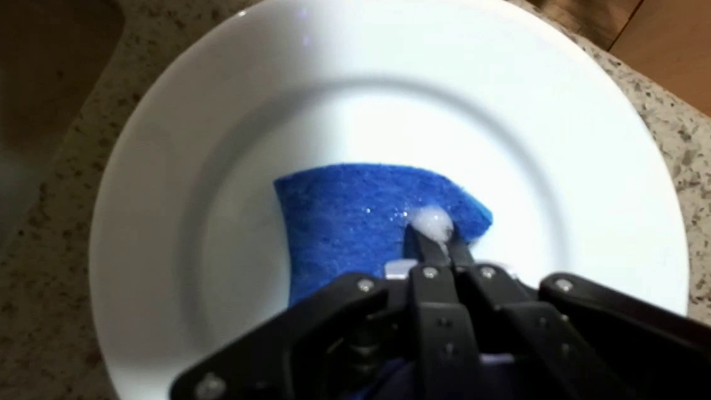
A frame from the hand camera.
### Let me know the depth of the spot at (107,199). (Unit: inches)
6.7in

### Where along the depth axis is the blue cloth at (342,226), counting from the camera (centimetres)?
17.3cm

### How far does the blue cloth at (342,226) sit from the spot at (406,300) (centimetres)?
5.6cm

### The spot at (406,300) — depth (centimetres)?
12.3cm

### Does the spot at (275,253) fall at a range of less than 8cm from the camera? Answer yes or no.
no

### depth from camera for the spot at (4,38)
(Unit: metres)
0.351m

